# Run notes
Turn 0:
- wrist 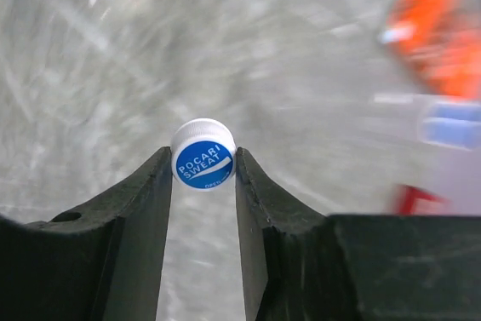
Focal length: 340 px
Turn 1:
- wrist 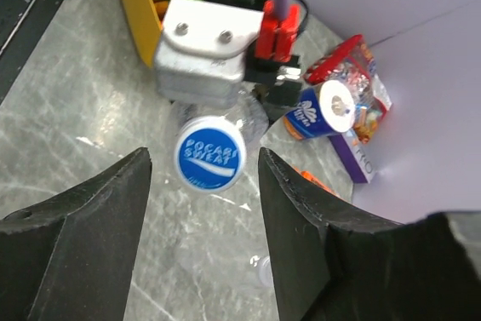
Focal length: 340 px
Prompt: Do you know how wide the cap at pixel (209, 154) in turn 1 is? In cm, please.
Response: 2.9 cm

